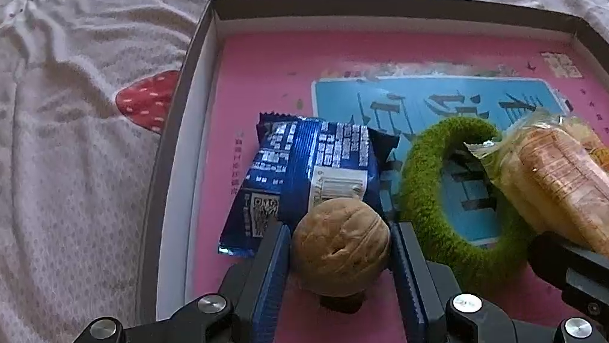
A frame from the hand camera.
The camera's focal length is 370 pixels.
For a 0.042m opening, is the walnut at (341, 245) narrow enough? yes
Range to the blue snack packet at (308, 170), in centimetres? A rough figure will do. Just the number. 15
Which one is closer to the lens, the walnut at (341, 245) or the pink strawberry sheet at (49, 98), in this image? walnut
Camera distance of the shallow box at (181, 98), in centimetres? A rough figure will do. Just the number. 17
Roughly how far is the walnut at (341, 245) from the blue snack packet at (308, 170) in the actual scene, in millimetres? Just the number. 44
